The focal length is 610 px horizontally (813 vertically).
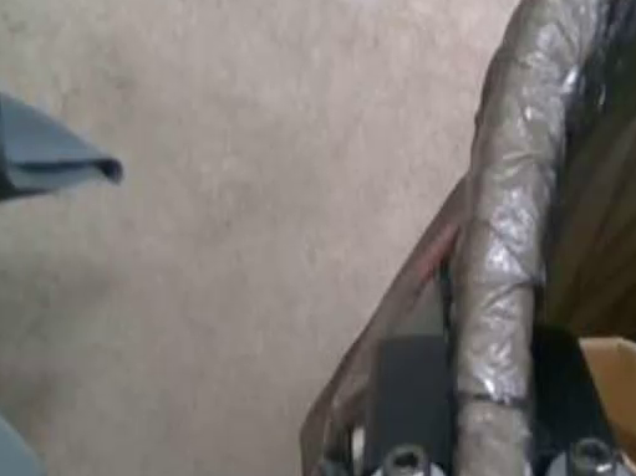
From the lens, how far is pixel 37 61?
0.553m

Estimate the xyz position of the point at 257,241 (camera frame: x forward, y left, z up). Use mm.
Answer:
(475, 45, -3)

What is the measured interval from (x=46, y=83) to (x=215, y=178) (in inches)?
6.24

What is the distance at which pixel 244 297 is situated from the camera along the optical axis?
459 millimetres

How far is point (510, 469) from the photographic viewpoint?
0.312 ft

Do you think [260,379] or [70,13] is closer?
[260,379]

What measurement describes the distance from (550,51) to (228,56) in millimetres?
456

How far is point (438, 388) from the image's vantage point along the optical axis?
115mm

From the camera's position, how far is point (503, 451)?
0.097 meters

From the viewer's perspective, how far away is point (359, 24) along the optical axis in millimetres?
567

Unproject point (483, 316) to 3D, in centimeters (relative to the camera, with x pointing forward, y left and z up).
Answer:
(10.7, -3.0, -1.1)

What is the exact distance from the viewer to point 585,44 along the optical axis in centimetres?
12.4

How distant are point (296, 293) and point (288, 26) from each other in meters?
0.205

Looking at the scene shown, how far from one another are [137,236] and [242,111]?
0.379ft

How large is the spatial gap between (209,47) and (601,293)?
16.24 inches

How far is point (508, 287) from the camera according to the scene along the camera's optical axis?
108 millimetres

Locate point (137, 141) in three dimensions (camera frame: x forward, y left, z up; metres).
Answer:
(0.517, 0.141, 0.057)

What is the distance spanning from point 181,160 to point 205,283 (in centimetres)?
8.7

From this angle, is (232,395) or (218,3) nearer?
(232,395)

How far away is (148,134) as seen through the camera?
1.702 ft
